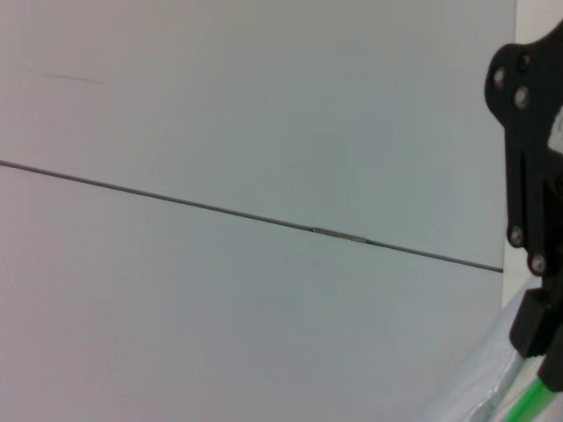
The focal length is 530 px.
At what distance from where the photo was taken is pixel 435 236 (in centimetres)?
44.2

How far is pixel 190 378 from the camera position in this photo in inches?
15.95

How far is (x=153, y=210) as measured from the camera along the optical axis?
0.435 m

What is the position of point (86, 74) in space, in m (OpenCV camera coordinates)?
(-0.160, -0.118, 0.458)

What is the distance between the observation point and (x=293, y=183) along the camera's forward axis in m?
0.444

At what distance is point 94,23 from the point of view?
18.41 inches

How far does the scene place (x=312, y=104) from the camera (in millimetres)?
459

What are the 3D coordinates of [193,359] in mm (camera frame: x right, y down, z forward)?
(-63, 111, 410)

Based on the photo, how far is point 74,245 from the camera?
42.7cm

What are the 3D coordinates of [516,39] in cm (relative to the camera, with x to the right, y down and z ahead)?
(21.6, -15.6, 48.4)

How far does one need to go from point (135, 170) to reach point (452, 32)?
301 millimetres

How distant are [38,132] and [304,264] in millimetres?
244

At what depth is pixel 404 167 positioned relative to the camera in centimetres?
45.2

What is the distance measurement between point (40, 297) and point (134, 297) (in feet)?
0.233

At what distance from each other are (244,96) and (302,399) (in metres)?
0.250

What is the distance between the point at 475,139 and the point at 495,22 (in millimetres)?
113

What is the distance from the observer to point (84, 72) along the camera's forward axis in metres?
0.458

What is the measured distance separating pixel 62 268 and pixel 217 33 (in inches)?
9.27
